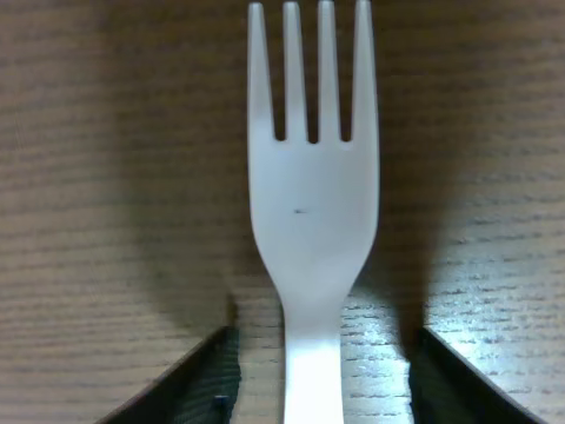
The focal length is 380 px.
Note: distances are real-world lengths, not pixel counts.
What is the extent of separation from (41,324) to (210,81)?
0.261 feet

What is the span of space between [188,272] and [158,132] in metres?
0.033

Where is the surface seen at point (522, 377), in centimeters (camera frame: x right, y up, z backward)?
(6.1, -4.2, -9.2)

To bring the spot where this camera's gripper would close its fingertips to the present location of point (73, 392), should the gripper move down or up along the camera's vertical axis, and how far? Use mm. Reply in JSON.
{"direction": "down", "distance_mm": 18}

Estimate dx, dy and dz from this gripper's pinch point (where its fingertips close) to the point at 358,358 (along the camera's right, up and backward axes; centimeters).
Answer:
(1.1, -0.4, -0.1)

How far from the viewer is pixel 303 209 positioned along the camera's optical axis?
77 mm

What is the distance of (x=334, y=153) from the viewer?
7.4 cm

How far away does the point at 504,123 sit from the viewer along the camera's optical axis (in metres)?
0.069

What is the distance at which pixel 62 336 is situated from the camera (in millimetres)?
106

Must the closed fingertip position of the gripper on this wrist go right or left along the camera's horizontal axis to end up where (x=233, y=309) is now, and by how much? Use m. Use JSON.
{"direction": "left", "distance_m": 0.020}

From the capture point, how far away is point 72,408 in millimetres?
118

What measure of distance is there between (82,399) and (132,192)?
0.071 metres

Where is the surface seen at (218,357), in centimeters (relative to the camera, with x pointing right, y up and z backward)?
(-1.3, -3.0, -8.0)

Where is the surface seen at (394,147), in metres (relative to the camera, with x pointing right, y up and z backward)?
(0.022, 0.013, -0.074)

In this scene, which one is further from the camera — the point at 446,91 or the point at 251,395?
the point at 251,395

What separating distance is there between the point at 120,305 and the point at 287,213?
5.2 centimetres

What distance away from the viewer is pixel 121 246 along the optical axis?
92mm

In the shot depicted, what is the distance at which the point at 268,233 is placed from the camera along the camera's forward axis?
7.9 centimetres

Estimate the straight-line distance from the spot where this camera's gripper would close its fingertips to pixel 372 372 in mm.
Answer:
18

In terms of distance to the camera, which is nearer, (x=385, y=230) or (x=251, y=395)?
(x=385, y=230)

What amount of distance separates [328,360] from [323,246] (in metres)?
0.031

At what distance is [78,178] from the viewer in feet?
0.283

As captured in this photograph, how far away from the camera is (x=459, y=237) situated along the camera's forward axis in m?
0.079

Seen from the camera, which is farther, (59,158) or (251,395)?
(251,395)
